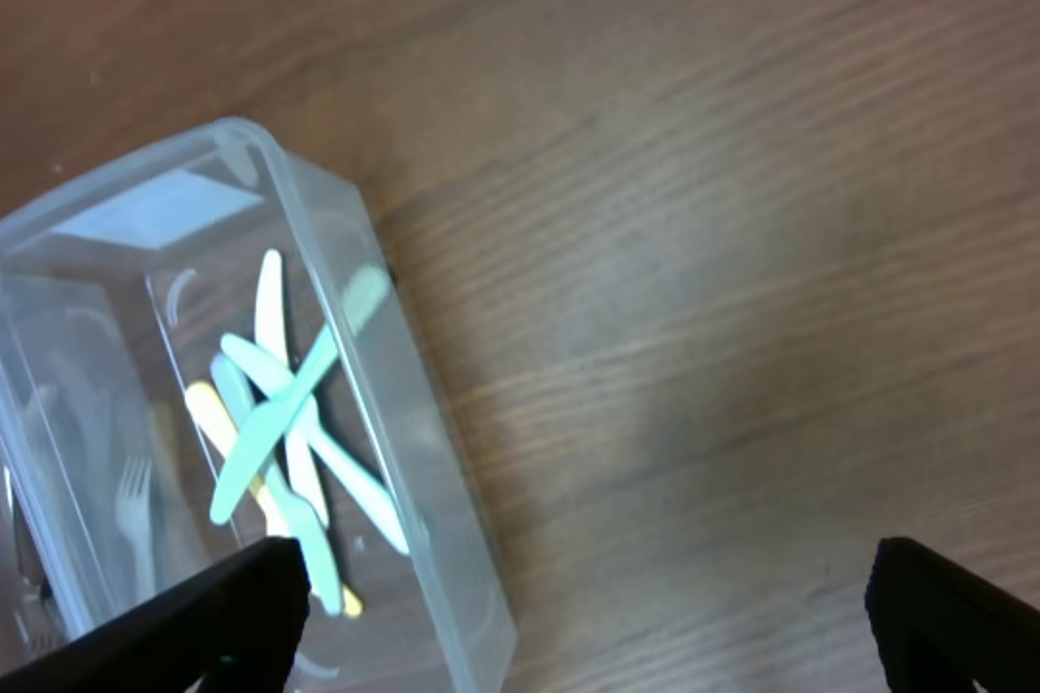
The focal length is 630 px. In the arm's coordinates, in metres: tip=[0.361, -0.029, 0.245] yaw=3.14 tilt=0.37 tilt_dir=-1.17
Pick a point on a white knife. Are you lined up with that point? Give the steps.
White knife: at (268, 301)
Spot straight below the gripper: (649, 368)
Error right in the picture ~ -0.228 m
Error up in the picture ~ 0.035 m
Picture right, in the arm's axes = (cos(yaw), sin(yaw)) = (cos(3.14), sin(3.14)) = (-1.000, 0.002)
Picture up, in the arm's axes = (-sin(yaw), cos(yaw)) = (-0.002, -1.000)
Move = error right * picture right + error up * picture up = -0.228 * (-1.000, 0.002) + 0.035 * (-0.002, -1.000) = (0.228, -0.035) m
New position = tip + move = (0.361, -0.029) + (0.228, -0.035) = (0.589, -0.064) m
Length of the move = sqrt(0.228**2 + (-0.035)**2) = 0.231 m
Lined up (within 0.02 m)? 0.231 >= 0.02, so no
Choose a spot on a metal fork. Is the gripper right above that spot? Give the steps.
Metal fork: at (131, 511)
Spot straight below the gripper: (649, 368)
Error right in the picture ~ -0.309 m
Error up in the picture ~ -0.092 m
Picture right, in the arm's axes = (cos(yaw), sin(yaw)) = (cos(3.14), sin(3.14)) = (-1.000, 0.002)
Picture up, in the arm's axes = (-sin(yaw), cos(yaw)) = (-0.002, -1.000)
Move = error right * picture right + error up * picture up = -0.309 * (-1.000, 0.002) + (-0.092) * (-0.002, -1.000) = (0.309, 0.091) m
New position = tip + move = (0.361, -0.029) + (0.309, 0.091) = (0.670, 0.062) m
Length of the move = sqrt(0.309**2 + 0.091**2) = 0.322 m
Lined up (within 0.02 m)? 0.322 >= 0.02, so no
